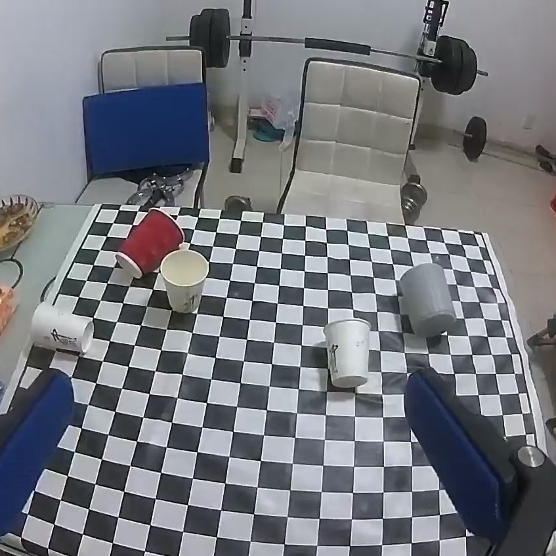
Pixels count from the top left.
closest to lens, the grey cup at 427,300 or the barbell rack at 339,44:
grey cup
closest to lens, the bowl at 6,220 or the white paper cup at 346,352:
white paper cup
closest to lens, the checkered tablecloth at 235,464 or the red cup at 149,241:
checkered tablecloth
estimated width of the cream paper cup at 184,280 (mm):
74
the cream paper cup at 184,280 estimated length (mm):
110
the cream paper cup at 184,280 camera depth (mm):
645
